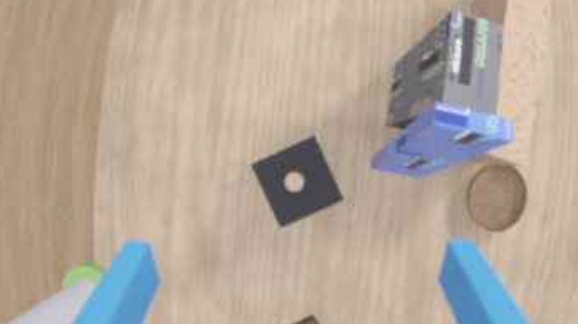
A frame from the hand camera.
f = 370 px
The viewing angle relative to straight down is 3°.
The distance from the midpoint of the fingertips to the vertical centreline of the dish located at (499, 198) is 23.4 centimetres.
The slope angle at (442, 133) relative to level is 77°.
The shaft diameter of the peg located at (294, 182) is 1.8 centimetres.
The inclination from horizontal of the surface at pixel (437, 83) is 89°.
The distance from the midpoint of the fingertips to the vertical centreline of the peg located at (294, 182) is 0.8 centimetres.
